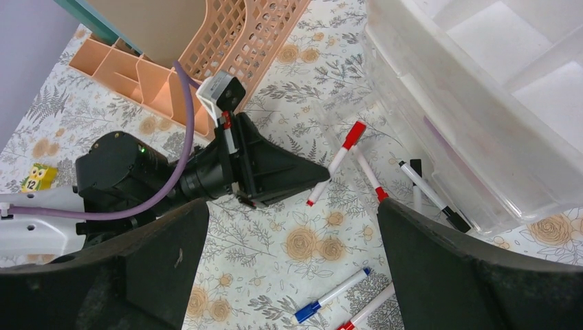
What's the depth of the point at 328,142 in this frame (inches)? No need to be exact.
About 17 inches
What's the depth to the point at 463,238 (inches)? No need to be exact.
About 4 inches
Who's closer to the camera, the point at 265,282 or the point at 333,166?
The point at 333,166
